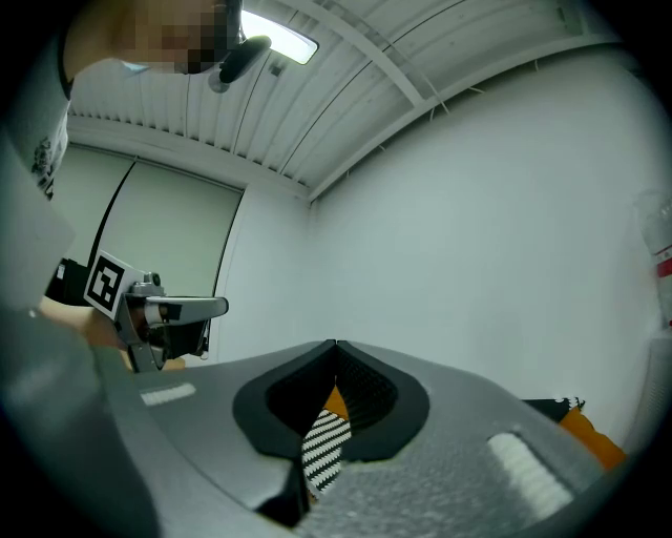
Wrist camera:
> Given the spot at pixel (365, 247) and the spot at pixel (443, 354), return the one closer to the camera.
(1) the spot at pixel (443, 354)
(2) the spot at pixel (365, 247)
1
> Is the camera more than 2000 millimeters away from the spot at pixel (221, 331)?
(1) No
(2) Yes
1
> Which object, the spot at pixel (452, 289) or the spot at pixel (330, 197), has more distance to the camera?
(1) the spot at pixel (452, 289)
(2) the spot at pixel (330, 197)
2
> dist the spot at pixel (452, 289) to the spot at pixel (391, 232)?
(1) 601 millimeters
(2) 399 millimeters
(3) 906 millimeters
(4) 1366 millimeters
1
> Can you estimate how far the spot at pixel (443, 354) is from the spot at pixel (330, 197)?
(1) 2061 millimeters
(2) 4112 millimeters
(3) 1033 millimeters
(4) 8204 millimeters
1
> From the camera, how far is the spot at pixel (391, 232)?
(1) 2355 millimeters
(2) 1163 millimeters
2
